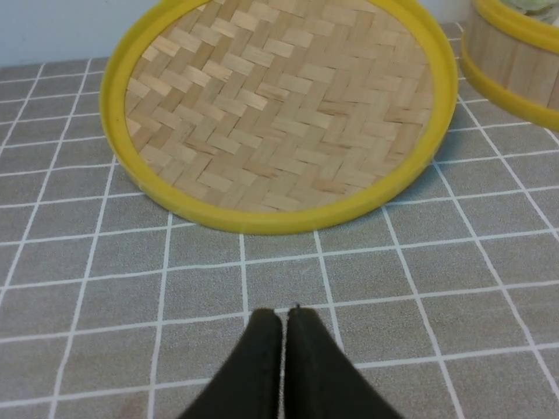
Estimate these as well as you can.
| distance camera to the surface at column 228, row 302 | 29 cm. |
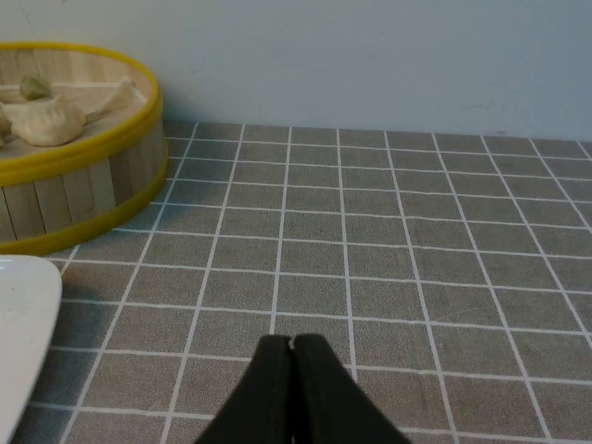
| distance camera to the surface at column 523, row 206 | 45 cm. |
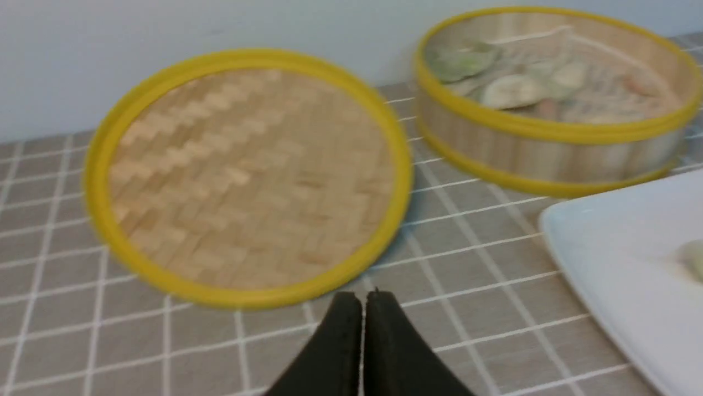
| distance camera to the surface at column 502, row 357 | 31 cm. |
